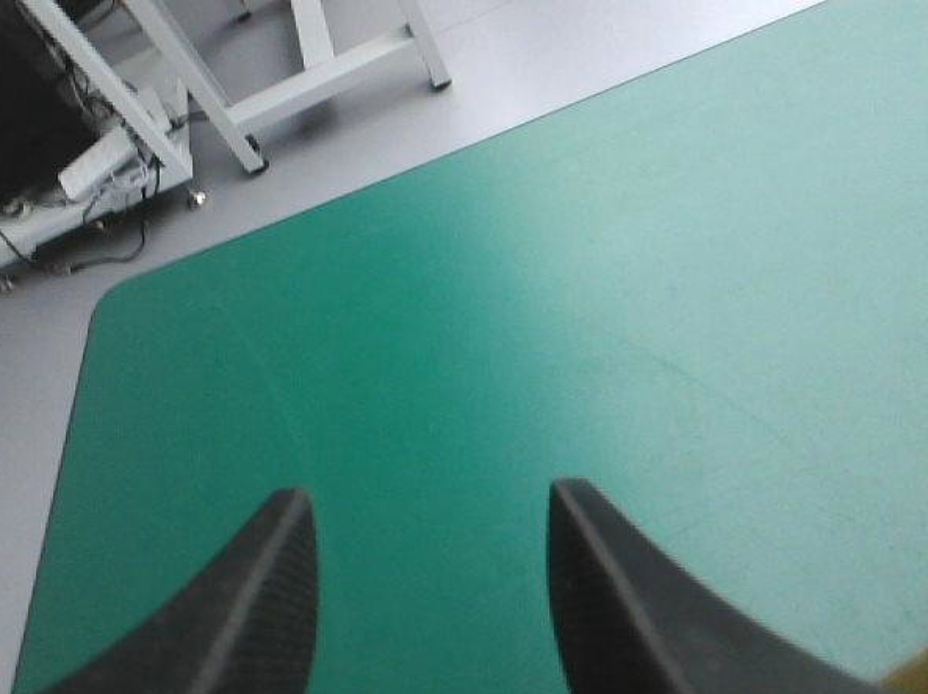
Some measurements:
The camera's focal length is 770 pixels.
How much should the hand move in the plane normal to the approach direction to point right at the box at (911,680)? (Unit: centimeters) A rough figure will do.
right 19 cm, down 16 cm
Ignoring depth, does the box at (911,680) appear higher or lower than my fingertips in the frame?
lower
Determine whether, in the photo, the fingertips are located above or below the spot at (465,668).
above
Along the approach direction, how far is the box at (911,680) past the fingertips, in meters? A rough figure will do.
0.13 m
